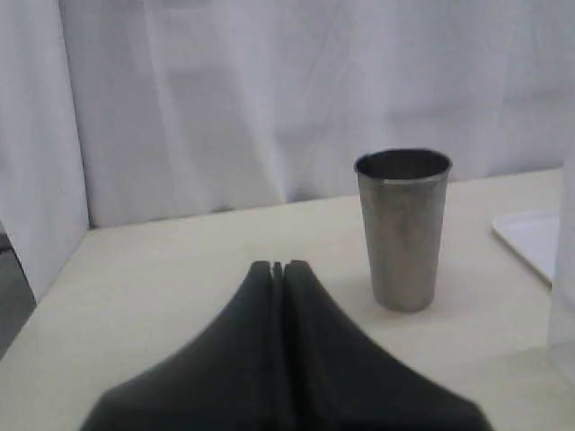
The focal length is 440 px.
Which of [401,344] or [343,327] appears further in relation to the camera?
[401,344]

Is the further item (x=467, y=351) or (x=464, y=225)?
(x=464, y=225)

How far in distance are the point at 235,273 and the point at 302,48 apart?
32.3 cm

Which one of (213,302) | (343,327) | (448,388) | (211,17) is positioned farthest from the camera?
(211,17)

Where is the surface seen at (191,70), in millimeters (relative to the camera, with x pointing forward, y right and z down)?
(617, -131, -174)

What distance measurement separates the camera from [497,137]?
0.702m

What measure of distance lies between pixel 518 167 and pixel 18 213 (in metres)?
0.715

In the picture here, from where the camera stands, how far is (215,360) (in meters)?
0.068

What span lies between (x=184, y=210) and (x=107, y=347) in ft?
0.941

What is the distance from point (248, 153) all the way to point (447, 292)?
1.143 ft

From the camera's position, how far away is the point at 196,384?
0.059 meters

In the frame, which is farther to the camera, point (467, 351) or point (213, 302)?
point (213, 302)

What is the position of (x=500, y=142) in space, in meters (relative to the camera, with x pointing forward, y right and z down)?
(0.706, 0.340, -0.084)

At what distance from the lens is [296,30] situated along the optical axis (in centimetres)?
61.2

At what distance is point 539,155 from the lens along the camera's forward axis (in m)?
0.721

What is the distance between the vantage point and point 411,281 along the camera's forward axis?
0.426 meters

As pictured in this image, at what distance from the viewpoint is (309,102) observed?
0.652 metres

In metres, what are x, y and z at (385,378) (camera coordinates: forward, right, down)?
(0.063, 0.014, 0.026)

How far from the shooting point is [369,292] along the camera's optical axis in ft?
1.568

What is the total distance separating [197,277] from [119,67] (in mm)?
305

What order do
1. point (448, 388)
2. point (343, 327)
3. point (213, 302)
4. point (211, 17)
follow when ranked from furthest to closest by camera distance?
point (211, 17)
point (213, 302)
point (448, 388)
point (343, 327)

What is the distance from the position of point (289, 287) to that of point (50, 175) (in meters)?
0.550

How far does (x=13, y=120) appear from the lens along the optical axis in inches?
19.24
